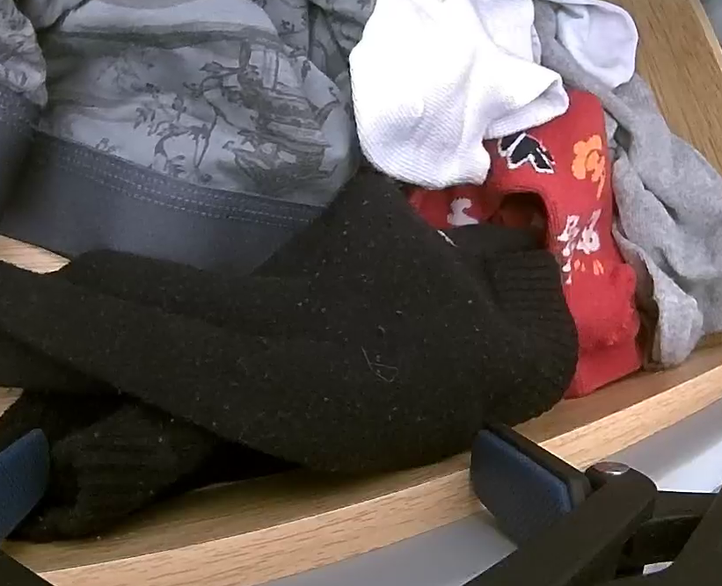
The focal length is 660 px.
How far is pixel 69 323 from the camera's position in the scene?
5.68 inches

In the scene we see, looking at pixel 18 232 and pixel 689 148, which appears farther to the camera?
pixel 689 148

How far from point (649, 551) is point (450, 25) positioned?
155 mm

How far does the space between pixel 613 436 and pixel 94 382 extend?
14.8 cm

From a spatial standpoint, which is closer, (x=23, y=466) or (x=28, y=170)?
(x=23, y=466)

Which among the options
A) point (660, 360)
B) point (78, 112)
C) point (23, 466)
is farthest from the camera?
point (660, 360)

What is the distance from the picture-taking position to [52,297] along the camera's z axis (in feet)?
0.483

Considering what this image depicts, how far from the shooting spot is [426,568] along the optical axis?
0.446 ft

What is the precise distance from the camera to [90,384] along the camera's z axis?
0.493 feet

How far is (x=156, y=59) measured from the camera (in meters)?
0.156

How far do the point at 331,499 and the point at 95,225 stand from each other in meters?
0.091

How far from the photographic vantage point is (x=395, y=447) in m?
0.158

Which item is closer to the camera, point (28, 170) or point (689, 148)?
point (28, 170)

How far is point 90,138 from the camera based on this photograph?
163 millimetres

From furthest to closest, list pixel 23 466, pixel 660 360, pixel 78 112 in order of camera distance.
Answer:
1. pixel 660 360
2. pixel 78 112
3. pixel 23 466

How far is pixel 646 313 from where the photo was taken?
0.861ft

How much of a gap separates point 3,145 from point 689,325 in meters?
0.253

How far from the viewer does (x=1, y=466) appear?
0.109 meters

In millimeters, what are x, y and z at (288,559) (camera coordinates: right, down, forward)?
(-14, 57, 138)

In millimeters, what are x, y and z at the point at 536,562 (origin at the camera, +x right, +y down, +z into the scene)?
(23, 33, 79)

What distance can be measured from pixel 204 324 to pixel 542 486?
0.082 meters

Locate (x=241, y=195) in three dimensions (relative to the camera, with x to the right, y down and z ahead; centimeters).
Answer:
(-3.0, -2.5, 17.0)
